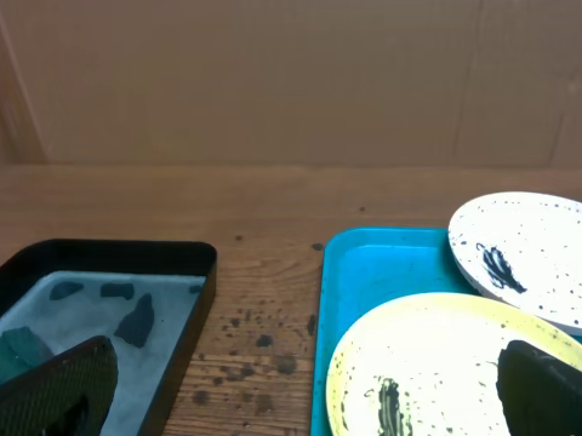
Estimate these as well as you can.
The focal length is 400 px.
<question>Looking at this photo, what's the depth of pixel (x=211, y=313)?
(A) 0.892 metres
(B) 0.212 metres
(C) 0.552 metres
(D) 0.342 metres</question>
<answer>(D)</answer>
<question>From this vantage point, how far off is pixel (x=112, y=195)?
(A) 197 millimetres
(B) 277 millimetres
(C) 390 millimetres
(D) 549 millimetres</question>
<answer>(D)</answer>
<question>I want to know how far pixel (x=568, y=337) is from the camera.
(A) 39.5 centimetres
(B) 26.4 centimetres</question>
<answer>(B)</answer>
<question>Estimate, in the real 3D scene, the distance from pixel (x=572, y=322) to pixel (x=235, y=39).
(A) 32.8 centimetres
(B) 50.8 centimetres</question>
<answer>(B)</answer>
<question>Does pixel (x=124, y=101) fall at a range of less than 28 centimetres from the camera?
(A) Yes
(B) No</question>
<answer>(B)</answer>
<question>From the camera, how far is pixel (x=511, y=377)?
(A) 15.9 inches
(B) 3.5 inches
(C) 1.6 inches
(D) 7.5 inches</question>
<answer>(B)</answer>
